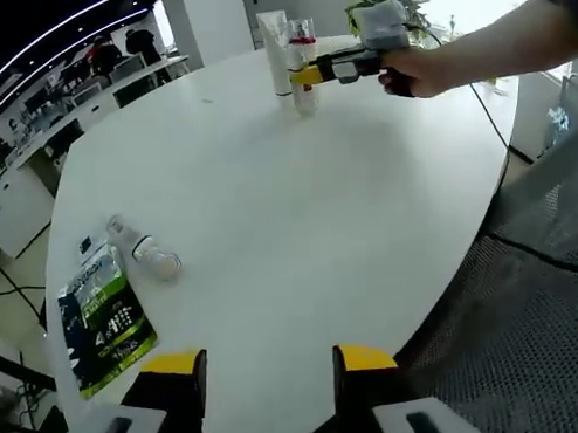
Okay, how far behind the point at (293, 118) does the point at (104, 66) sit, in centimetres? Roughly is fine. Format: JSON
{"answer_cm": 185}
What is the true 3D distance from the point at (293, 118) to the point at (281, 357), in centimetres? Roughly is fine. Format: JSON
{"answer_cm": 35}
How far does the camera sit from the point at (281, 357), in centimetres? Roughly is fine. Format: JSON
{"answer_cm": 15}
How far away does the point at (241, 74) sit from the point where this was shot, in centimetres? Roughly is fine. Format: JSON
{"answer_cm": 68}
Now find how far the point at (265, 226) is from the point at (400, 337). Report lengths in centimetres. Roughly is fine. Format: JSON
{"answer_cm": 16}
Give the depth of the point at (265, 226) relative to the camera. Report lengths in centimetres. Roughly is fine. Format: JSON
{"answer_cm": 24}
